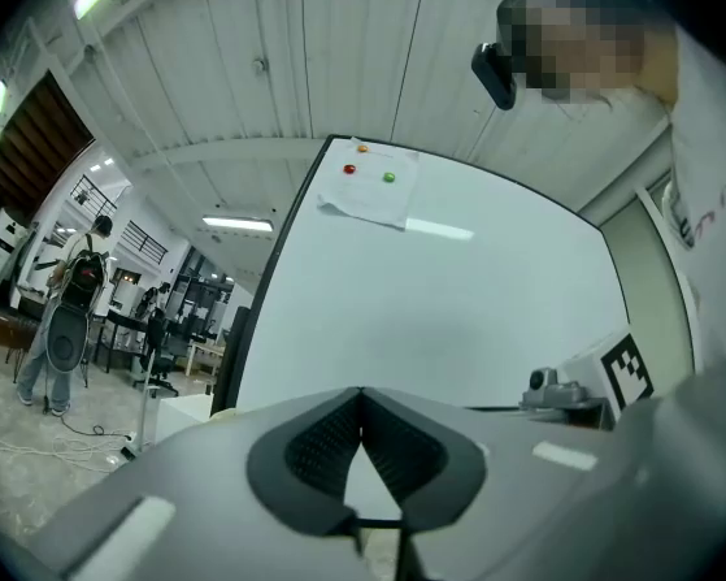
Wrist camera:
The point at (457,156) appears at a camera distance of one thousand two hundred ninety-seven millimetres.
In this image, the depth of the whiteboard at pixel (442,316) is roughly three hundred ten millimetres.
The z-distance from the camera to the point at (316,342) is two hundred eighty-six millimetres.
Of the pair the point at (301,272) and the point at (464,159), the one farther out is the point at (464,159).
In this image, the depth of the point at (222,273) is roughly three thousand eight hundred seventy-one millimetres.
